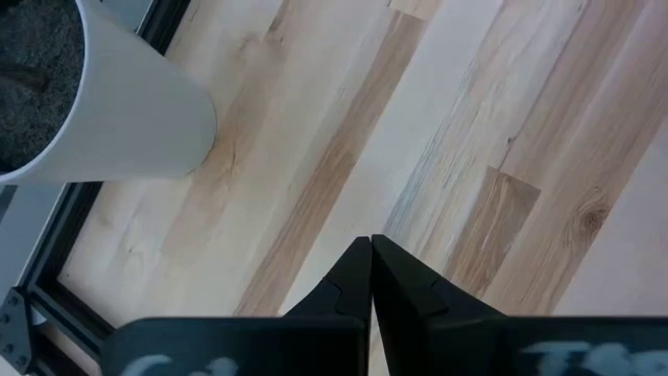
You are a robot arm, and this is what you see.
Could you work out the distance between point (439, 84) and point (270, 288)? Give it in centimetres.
21.5
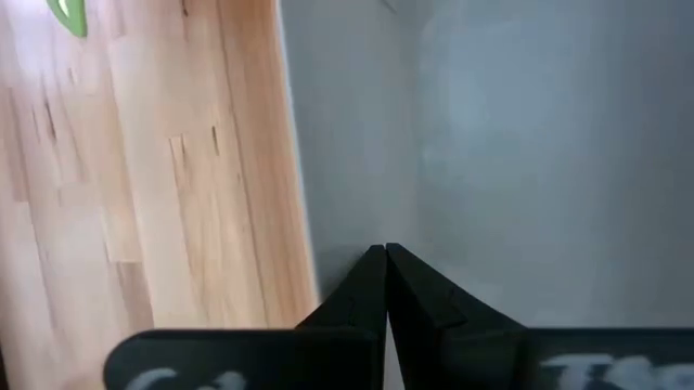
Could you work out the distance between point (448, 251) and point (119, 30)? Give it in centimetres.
24.2
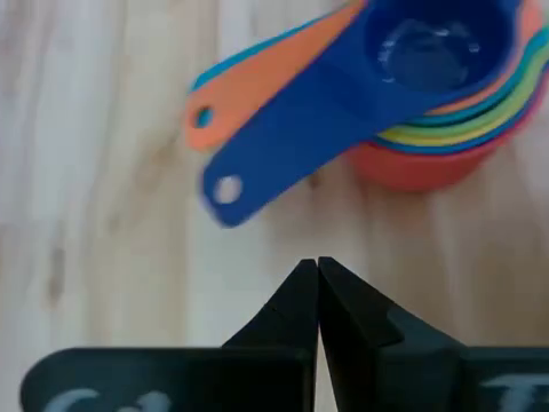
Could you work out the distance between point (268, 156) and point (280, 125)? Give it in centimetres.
1.2
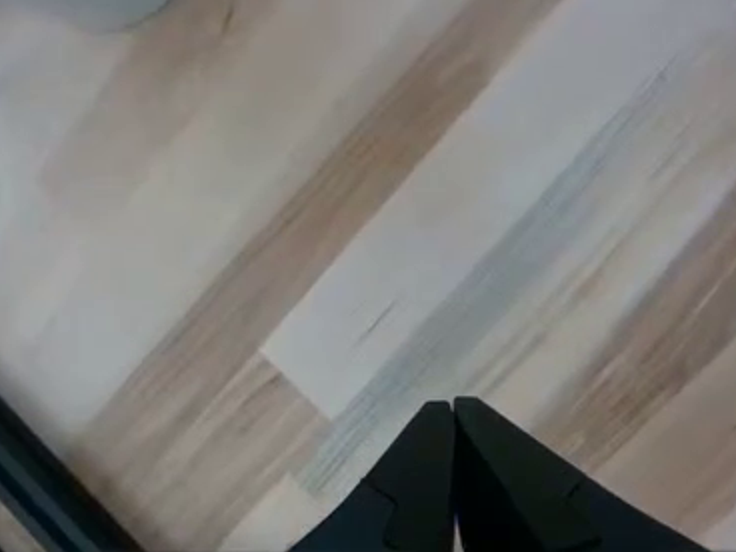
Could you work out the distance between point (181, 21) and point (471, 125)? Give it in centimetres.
13.1
